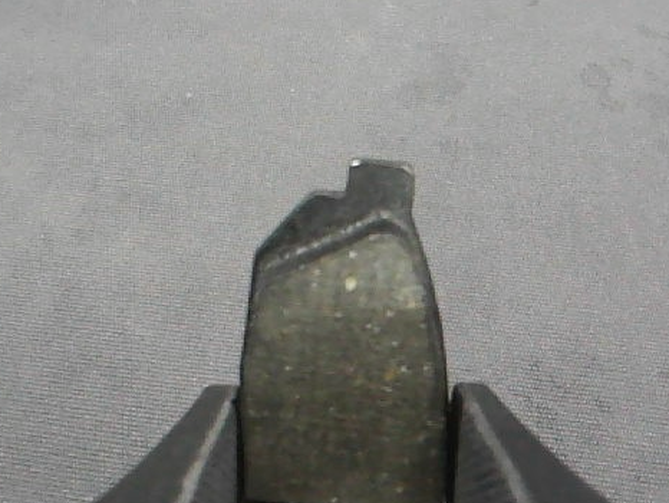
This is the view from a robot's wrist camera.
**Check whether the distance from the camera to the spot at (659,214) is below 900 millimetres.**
yes

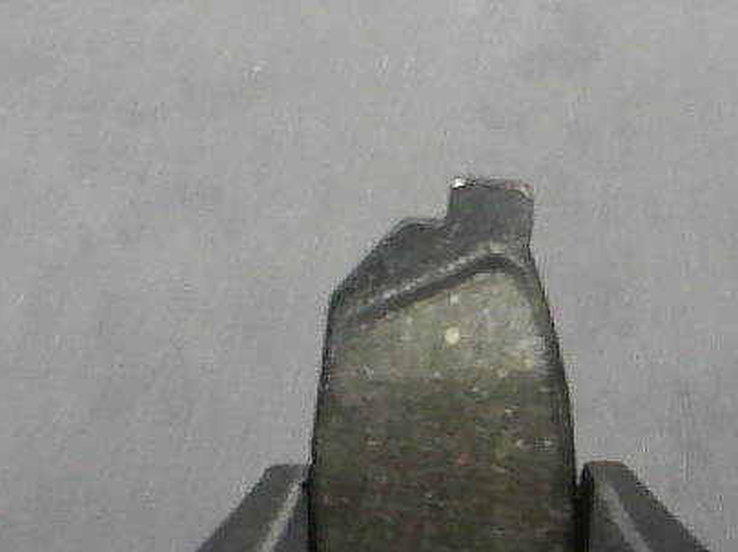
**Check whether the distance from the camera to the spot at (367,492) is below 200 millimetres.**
yes

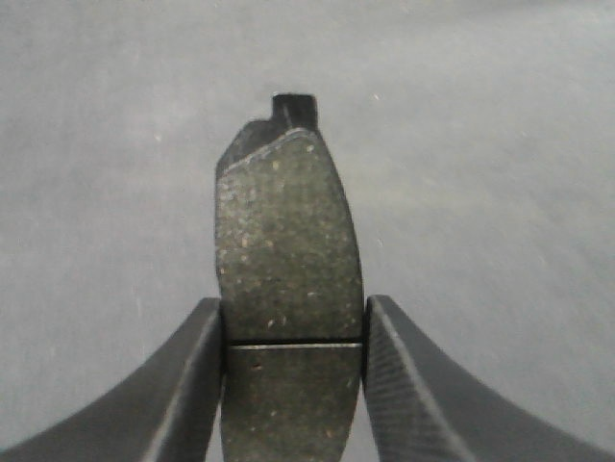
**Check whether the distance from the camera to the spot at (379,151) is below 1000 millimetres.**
yes

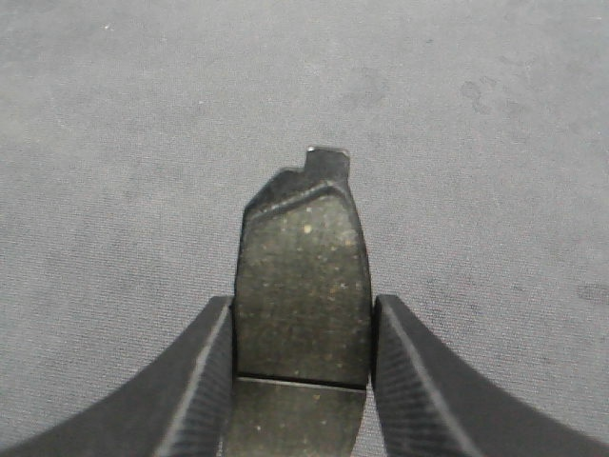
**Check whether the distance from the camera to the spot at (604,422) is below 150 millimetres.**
no

